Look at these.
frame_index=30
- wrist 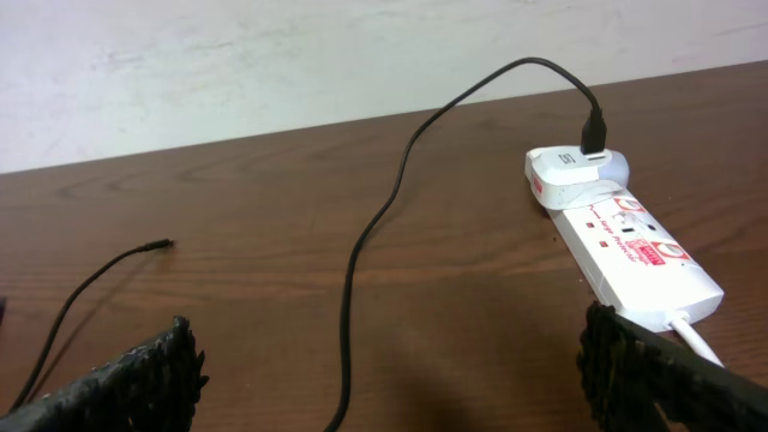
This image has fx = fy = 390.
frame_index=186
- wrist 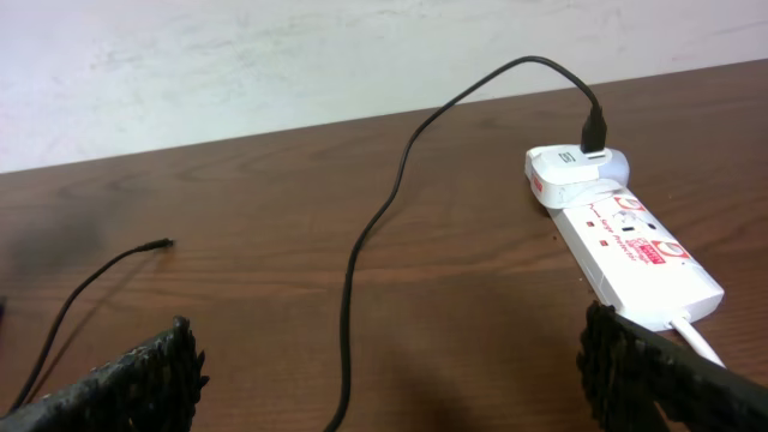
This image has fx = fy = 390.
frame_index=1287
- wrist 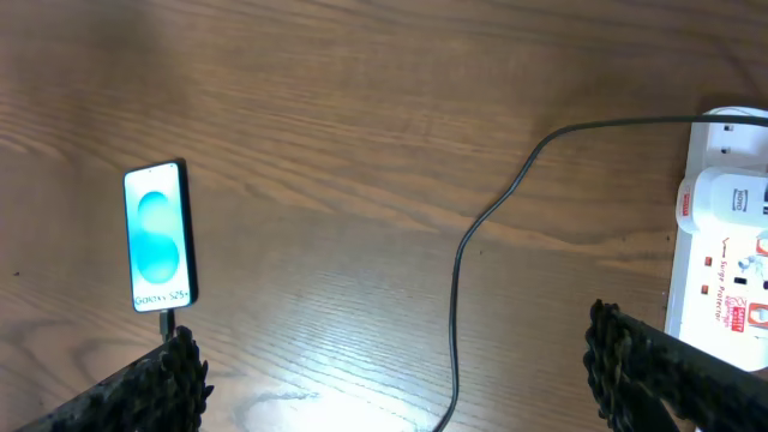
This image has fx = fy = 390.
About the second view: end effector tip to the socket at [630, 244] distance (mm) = 248
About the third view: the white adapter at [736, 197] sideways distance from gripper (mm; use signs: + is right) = +250
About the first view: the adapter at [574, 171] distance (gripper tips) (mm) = 266
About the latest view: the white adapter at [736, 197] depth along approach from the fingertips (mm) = 183
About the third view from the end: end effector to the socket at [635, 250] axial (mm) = 162
